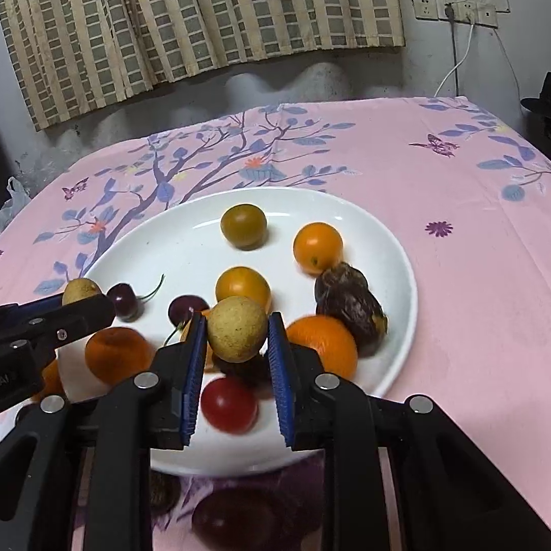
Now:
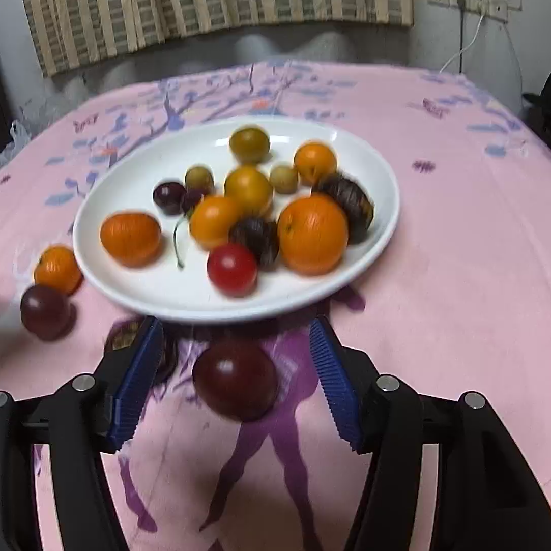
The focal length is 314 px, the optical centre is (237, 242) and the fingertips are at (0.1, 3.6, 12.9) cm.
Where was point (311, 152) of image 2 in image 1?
[312, 239]
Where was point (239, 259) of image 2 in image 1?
[234, 397]
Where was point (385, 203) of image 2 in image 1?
[400, 301]
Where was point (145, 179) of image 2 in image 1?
[133, 270]
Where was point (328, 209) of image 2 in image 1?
[335, 332]
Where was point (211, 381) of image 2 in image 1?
[211, 535]
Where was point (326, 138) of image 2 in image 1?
[328, 216]
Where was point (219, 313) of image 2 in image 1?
[214, 469]
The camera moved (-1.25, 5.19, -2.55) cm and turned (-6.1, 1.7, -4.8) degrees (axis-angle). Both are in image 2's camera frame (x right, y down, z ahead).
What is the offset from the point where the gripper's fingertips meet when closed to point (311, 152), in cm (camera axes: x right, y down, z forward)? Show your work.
In image 1: (312, 239)
Lens distortion: too large to triangulate
Depth by eye ≈ 24.5 cm
Right of the camera ≈ 6.0 cm
Down from the camera ≈ -7.4 cm
Offset = (right, down, depth) - fingertips = (6.0, -7.4, 24.5) - (0.1, 3.6, 12.9) = (5.9, -11.0, 11.6) cm
Would the fingertips close on that exact spot? no
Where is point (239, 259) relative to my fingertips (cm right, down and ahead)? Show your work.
In image 1: (234, 397)
Lens distortion: too large to triangulate
Depth by eye ≈ 17.5 cm
Right of the camera = (x - centre x) · depth / focal length = (239 - 237) · 17.5 / 314 = 0.1 cm
Down from the camera = (y - centre y) · depth / focal length = (259 - 242) · 17.5 / 314 = 0.9 cm
Offset = (right, down, depth) - fingertips = (0.1, 0.9, 17.5) - (0.1, 3.6, 12.9) = (0.0, -2.7, 4.6) cm
Would the fingertips close on that exact spot? no
